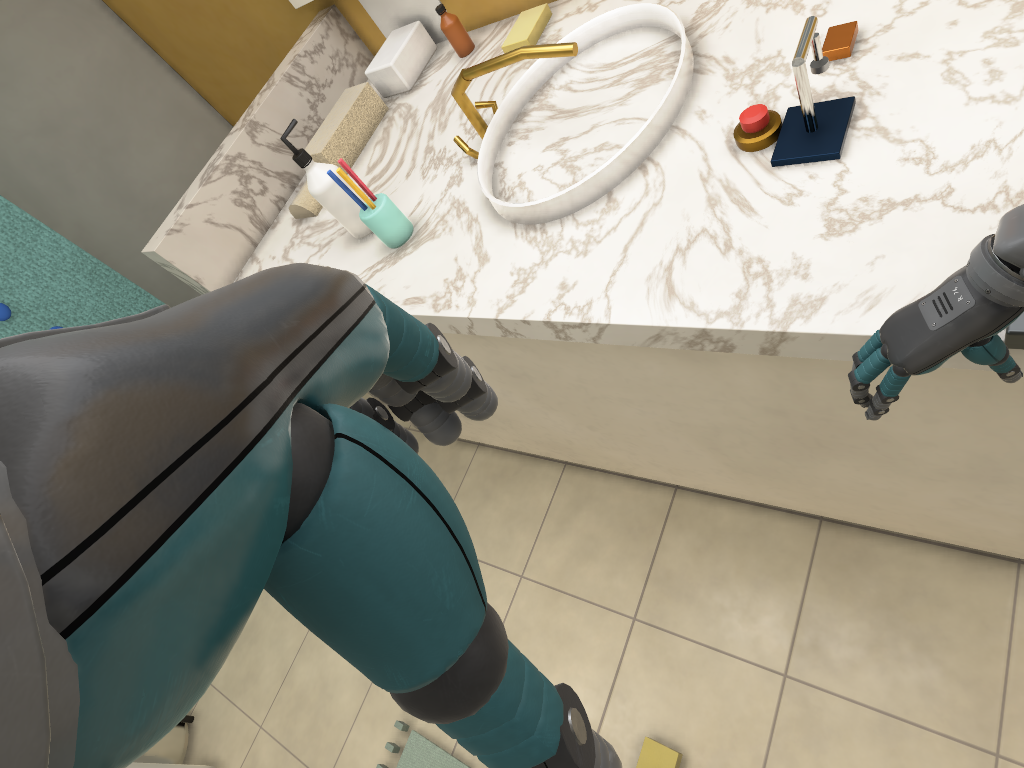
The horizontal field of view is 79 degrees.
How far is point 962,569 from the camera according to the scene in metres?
1.265

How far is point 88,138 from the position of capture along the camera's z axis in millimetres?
2243

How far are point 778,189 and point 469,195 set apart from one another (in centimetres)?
62.9

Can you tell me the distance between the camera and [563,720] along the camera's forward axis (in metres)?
0.122

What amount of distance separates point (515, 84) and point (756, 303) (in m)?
0.812

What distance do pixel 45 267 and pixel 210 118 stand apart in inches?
39.30

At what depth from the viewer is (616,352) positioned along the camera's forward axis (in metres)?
1.110

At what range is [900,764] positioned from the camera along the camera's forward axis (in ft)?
3.817

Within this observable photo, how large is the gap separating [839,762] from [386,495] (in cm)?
148.6

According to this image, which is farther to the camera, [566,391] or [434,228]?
[566,391]

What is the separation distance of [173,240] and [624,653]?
1.515m

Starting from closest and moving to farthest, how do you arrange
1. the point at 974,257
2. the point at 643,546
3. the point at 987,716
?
the point at 974,257 < the point at 987,716 < the point at 643,546

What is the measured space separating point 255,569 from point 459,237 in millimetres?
1191

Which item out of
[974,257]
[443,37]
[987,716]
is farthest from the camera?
[443,37]

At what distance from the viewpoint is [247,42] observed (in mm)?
2125

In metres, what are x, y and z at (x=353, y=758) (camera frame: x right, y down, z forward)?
(-0.450, 1.062, 1.760)

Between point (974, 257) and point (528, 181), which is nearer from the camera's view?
point (974, 257)

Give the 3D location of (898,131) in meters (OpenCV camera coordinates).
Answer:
(0.507, -0.331, 0.813)

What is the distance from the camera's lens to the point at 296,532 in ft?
0.275

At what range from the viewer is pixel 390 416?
0.218 meters

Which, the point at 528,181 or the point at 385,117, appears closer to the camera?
the point at 528,181

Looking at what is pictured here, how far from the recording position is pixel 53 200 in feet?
7.157

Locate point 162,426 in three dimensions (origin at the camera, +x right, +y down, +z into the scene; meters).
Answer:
(-0.037, 0.004, 0.065)
